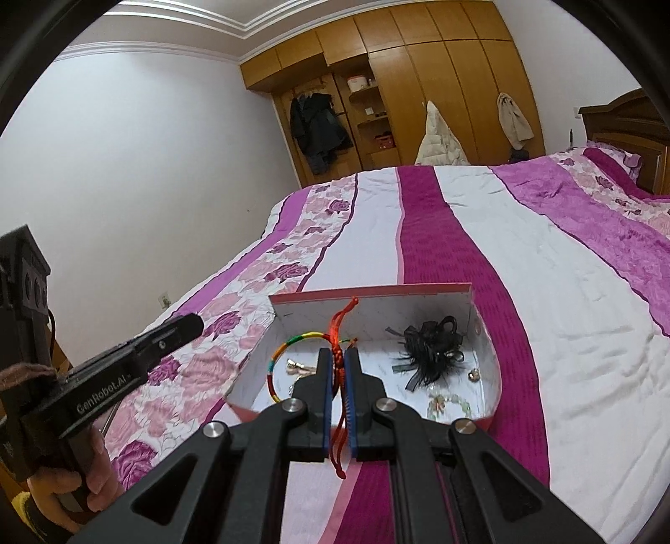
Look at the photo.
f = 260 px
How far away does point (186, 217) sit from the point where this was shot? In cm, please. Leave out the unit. 164.9
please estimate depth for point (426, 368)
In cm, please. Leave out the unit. 26.9
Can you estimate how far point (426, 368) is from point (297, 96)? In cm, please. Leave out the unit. 347.1
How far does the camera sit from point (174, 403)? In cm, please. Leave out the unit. 31.9
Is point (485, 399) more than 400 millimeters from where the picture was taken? no
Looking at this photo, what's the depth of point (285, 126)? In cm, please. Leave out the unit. 281.1
